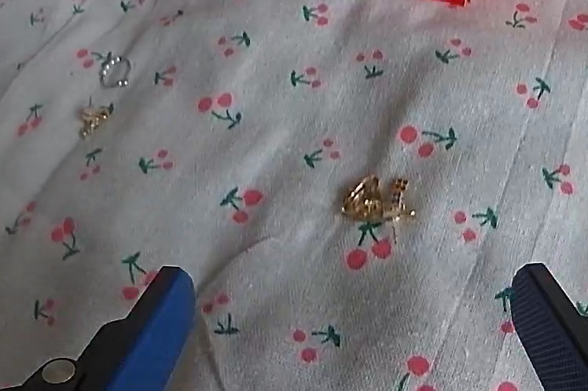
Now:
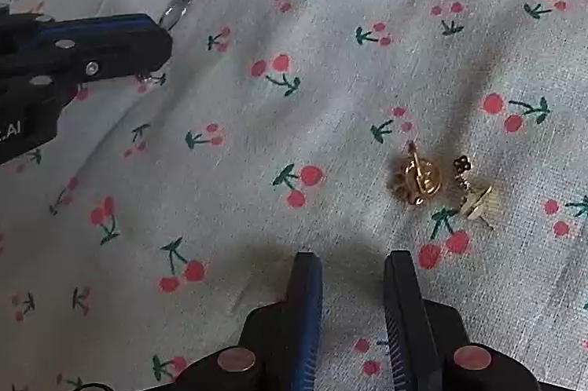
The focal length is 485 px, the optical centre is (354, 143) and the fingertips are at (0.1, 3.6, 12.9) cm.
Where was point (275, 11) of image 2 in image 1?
[219, 55]
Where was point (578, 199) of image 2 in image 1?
[482, 211]
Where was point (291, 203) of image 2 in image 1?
[235, 220]
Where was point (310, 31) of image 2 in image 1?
[251, 73]
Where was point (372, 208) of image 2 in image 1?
[305, 221]
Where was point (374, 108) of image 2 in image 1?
[306, 140]
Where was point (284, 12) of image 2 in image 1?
[228, 56]
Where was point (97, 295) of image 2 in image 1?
[61, 306]
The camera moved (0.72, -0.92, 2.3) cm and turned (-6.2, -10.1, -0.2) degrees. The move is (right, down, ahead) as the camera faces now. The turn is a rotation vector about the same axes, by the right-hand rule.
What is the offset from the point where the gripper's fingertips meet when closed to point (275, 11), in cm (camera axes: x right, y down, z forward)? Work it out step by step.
Same point in image 1: (219, 55)
Lens distortion: too large to triangulate
Depth by eye ≈ 16.6 cm
Right of the camera ≈ -2.8 cm
Down from the camera ≈ -4.7 cm
From the fingertips = (right, down, depth) - fingertips = (-2.8, -4.7, 16.6) - (0.1, 3.6, 12.9) = (-2.9, -8.3, 3.7) cm
If I closed now, would that point be between the fingertips? no
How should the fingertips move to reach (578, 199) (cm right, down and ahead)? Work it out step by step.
Same point in image 1: (482, 211)
Lens distortion: large, but it has little effect on this depth
Corrected for the turn = (482, 211) rotated by (6.2, 10.1, 0.2) degrees = (577, 161)
Shift in y = 161 - 199 = -38 px
Pixels from centre = 161 - 143 = 18 px
Depth = (focal length * move down - pixels from centre * move ahead) / shift = (485 * (-0.92) - 18 * 2.3) / (-38) = (-446.2 - 41.4) / (-38) = -487.6 / (-38) = 12.8 cm
Right of the camera ≈ 6.4 cm
Down from the camera ≈ 1.6 cm
From the fingertips = (right, down, depth) - fingertips = (6.4, 1.6, 12.8) - (0.1, 3.6, 12.9) = (6.3, -2.0, -0.1) cm
If I closed now, would that point be between the fingertips? no
